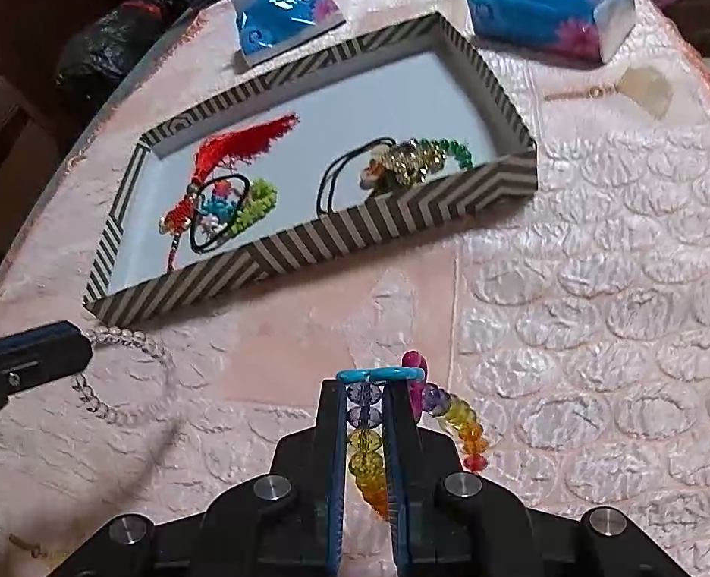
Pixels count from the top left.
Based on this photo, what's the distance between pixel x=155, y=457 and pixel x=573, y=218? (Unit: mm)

I get 289 millimeters.

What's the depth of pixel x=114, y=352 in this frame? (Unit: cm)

Maybe 32.2 centimeters.

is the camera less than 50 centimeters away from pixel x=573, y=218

yes

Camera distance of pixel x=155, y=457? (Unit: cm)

The camera is 25.7 centimeters from pixel x=155, y=457.

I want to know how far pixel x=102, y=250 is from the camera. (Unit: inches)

Roughly 13.6 inches.

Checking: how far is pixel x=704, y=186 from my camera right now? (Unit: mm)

That's 226 millimeters.

